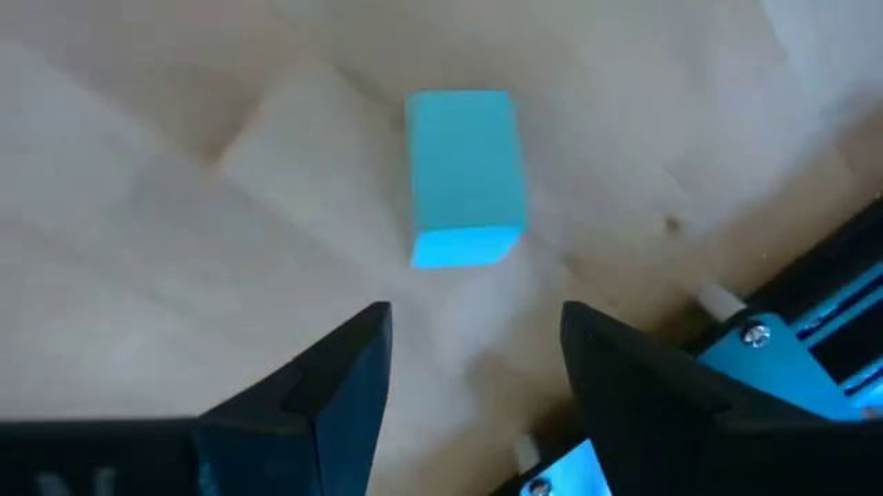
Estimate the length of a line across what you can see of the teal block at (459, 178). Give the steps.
True size ≈ 3.1 cm
Endpoints: (412, 180), (523, 176)
Size in the image = √((523 - 412)² + (180 - 176)²) = 111 px
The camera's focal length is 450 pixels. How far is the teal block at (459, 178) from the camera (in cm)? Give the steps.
Depth = focal length × true size / size in the image = 450 × 3.1 / 111 = 12.6 cm
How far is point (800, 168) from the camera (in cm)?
15.9
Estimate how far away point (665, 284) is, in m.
0.18
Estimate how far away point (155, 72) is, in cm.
11.5
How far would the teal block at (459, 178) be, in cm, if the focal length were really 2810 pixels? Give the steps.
Depth = focal length × true size / size in the image = 2810 × 3.1 / 111 = 78.5 cm
